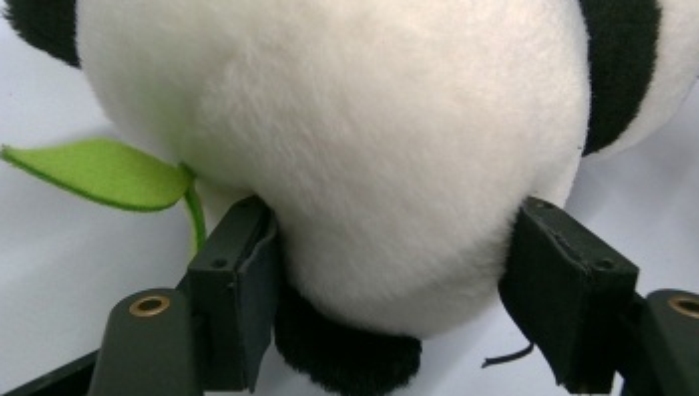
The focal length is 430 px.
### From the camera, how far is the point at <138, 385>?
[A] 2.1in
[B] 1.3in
A

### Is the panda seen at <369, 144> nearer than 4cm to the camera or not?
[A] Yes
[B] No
B

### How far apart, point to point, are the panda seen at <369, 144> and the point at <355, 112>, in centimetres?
0.6cm

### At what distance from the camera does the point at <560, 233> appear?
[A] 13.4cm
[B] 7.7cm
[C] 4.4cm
B

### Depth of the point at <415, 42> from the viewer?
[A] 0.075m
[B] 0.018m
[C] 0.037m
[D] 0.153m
A

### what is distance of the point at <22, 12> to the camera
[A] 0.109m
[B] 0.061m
A

